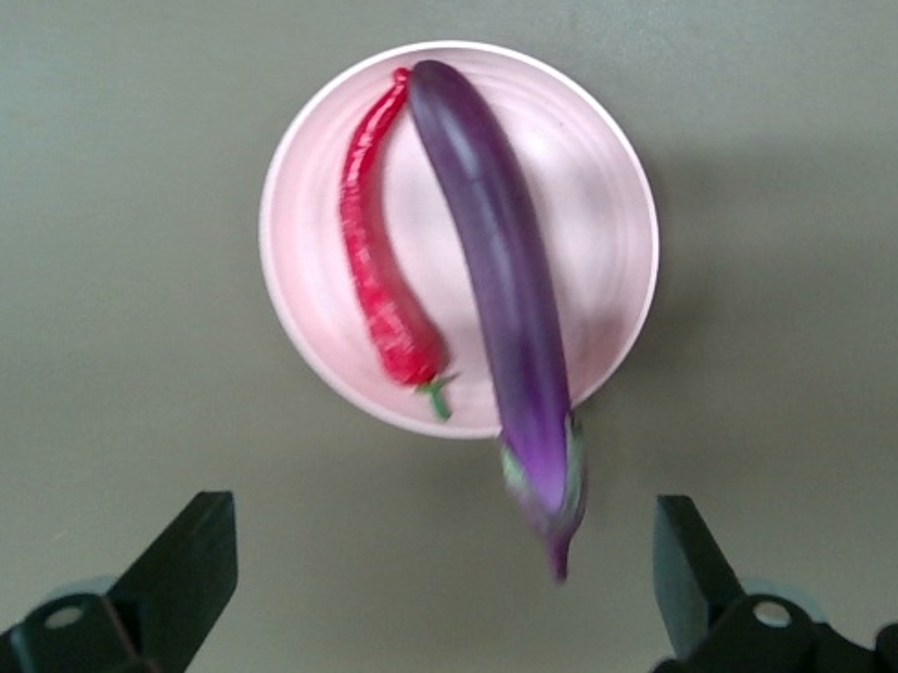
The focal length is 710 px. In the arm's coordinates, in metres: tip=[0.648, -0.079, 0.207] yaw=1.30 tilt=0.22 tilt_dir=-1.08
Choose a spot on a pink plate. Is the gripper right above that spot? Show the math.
Pink plate: at (604, 209)
Going straight down, the gripper lands at: (525, 298)
Error right in the image ≈ 0.034 m
Error up in the image ≈ 0.031 m
Image right, in the arm's axes = (cos(yaw), sin(yaw)) = (cos(1.30), sin(1.30)) = (0.267, 0.964)
Image up, in the arm's axes = (-sin(yaw), cos(yaw)) = (-0.964, 0.267)
Move = error right · image right + error up · image up = 0.034 · (0.267, 0.964) + 0.031 · (-0.964, 0.267) = (-0.021, 0.041) m
Goal = tip + move = (0.648, -0.079) + (-0.021, 0.041) = (0.627, -0.038) m
Length of the move = √((-0.021)² + 0.041²) = 0.046 m
Lined up (within 0.02 m)? 0.046 ≥ 0.02, so no
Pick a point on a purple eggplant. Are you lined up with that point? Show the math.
Purple eggplant: at (494, 251)
Going straight down, the gripper lands at: (525, 298)
Error right in the image ≈ -0.014 m
Error up in the image ≈ 0.020 m
Image right, in the arm's axes = (cos(yaw), sin(yaw)) = (cos(1.30), sin(1.30)) = (0.267, 0.964)
Image up, in the arm's axes = (-sin(yaw), cos(yaw)) = (-0.964, 0.267)
Move = error right · image right + error up · image up = -0.014 · (0.267, 0.964) + 0.020 · (-0.964, 0.267) = (-0.023, -0.008) m
Goal = tip + move = (0.648, -0.079) + (-0.023, -0.008) = (0.625, -0.087) m
Length of the move = √((-0.023)² + (-0.008)²) = 0.024 m
Lined up (within 0.02 m)? 0.024 ≥ 0.02, so no
